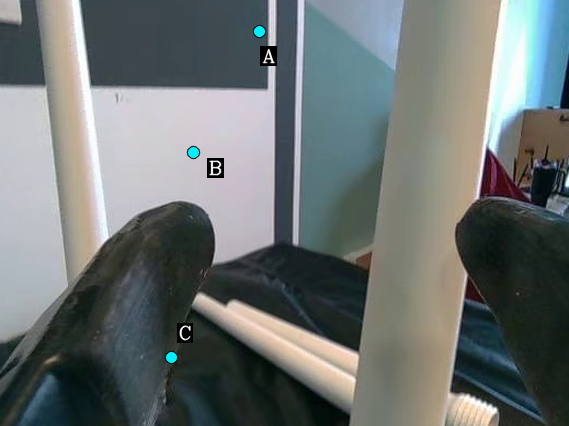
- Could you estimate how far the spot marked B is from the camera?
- Approximately 808 millimeters.
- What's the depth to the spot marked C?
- Approximately 81 millimeters.
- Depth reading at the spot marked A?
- Approximately 879 millimeters.
